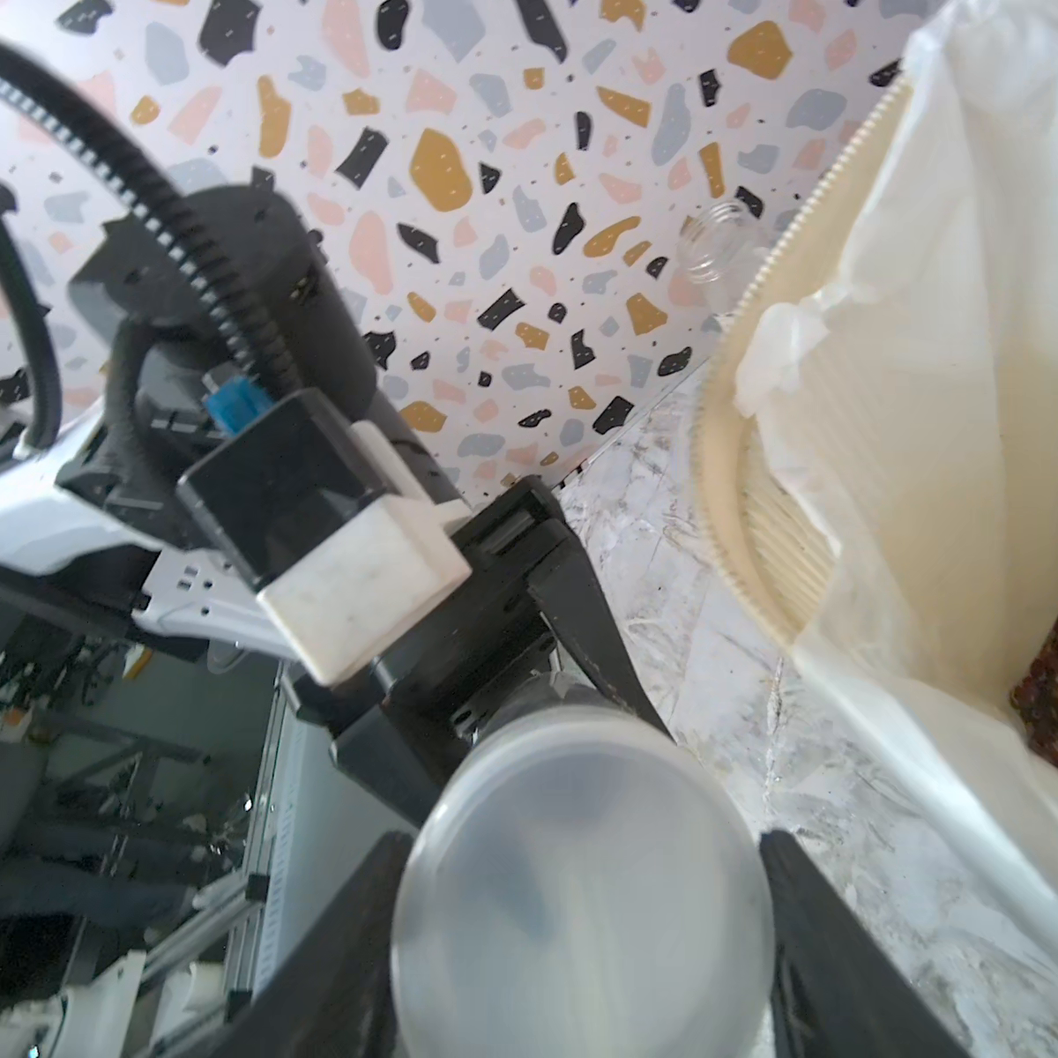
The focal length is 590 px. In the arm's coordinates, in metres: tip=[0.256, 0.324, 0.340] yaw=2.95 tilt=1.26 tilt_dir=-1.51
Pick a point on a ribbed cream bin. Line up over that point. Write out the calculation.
Ribbed cream bin: at (772, 556)
Where the gripper would land: (591, 863)
Offset right in the picture ≈ 0.029 m
Offset up in the picture ≈ 0.065 m
Picture right, in the arm's axes = (cos(yaw), sin(yaw)) = (cos(2.95), sin(2.95)) = (-0.982, 0.190)
Picture up, in the arm's axes = (-sin(yaw), cos(yaw)) = (-0.190, -0.982)
Move = offset right · picture right + offset up · picture up = 0.029 · (-0.982, 0.190) + 0.065 · (-0.190, -0.982) = (-0.041, -0.058) m
Goal = tip + move = (0.256, 0.324) + (-0.041, -0.058) = (0.215, 0.266) m
Length of the move = √((-0.041)² + (-0.058)²) = 0.071 m
Already lined up (within 0.02 m)? 0.071 ≥ 0.02, so no
